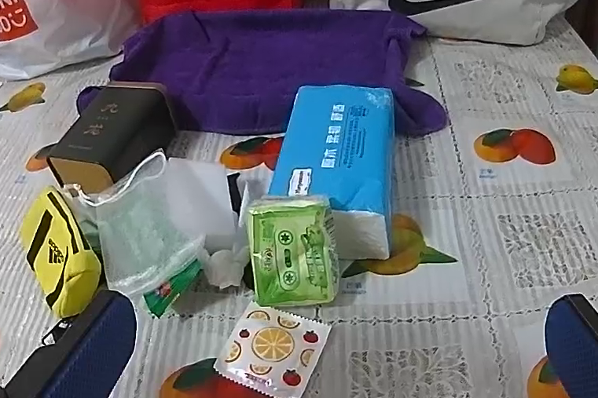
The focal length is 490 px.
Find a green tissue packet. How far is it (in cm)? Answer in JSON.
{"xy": [291, 252], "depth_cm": 31.6}
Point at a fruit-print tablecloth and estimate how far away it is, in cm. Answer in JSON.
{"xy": [566, 220], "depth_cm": 38.4}
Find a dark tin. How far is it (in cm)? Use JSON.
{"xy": [111, 134], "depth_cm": 40.3}
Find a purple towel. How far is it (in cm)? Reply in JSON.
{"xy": [268, 71], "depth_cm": 57.0}
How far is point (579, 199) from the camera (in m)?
0.399
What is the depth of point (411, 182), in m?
0.427
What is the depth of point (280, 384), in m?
0.292
